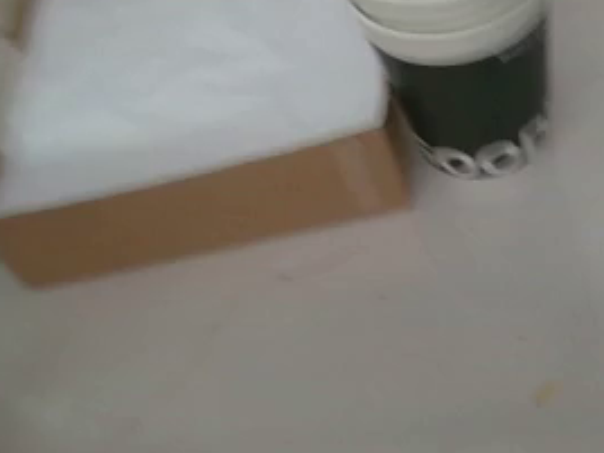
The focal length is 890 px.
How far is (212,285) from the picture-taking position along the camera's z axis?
0.45 meters

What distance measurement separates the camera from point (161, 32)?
0.52m

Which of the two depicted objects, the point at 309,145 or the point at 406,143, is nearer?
the point at 309,145

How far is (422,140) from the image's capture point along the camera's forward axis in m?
0.41

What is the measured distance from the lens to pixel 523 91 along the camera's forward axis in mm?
377

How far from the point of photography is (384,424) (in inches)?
14.36

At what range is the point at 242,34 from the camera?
1.624 ft

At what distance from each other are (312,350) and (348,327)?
1.9 cm

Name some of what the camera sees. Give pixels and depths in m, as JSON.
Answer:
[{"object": "napkin box", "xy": [179, 107], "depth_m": 0.471}]

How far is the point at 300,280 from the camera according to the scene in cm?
42.9

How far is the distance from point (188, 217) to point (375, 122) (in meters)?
0.10

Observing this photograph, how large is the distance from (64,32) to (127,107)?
0.09 metres

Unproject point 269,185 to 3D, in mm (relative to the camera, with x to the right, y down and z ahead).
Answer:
(-14, -19, 422)

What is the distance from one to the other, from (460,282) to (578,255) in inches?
2.14

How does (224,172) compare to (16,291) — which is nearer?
(224,172)

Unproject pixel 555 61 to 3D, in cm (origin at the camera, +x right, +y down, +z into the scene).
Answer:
(13.7, -8.9, 46.8)

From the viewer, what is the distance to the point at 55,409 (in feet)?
1.40

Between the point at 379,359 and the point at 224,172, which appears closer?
the point at 379,359
